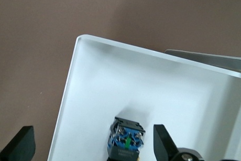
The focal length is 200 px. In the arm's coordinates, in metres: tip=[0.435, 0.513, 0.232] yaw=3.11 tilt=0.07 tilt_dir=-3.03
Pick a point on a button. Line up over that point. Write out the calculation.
Button: at (126, 142)
Spot straight below the gripper: (92, 97)
Error right in the image ~ 0.036 m
Error up in the image ~ -0.044 m
Image right, in the arm's axes = (cos(yaw), sin(yaw)) = (cos(3.11), sin(3.11)) = (-1.000, 0.032)
Image up, in the arm's axes = (-sin(yaw), cos(yaw)) = (-0.032, -1.000)
Move = error right * image right + error up * image up = 0.036 * (-1.000, 0.032) + (-0.044) * (-0.032, -1.000) = (-0.035, 0.045) m
Target = tip + move = (0.435, 0.513) + (-0.035, 0.045) = (0.400, 0.558) m
Length of the move = sqrt((-0.035)**2 + 0.045**2) = 0.057 m
Lined up already (within 0.02 m)? 0.057 >= 0.02, so no
